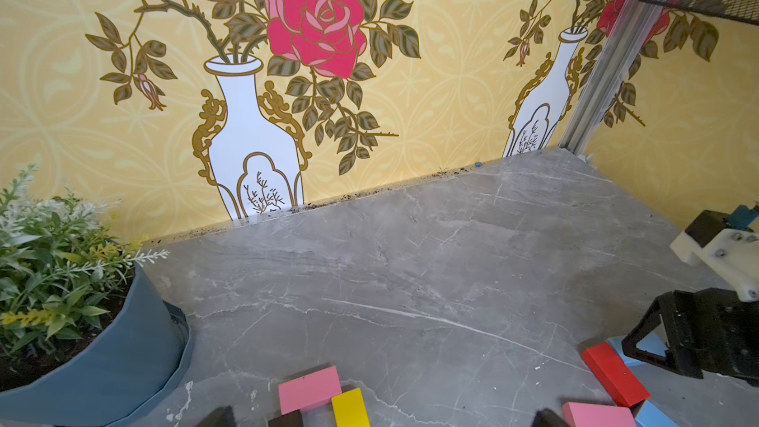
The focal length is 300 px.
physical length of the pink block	6.0 centimetres
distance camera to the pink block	30.4 centimetres
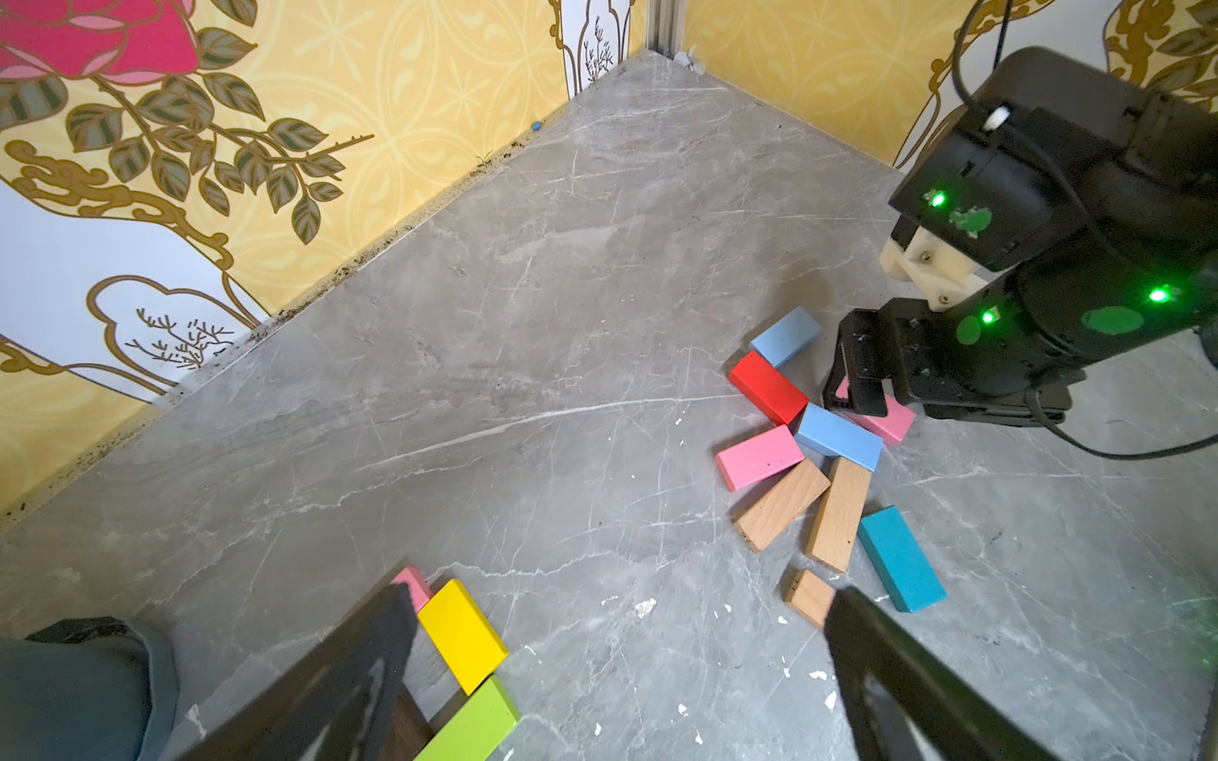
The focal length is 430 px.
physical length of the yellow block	6.0 centimetres
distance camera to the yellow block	28.1 centimetres
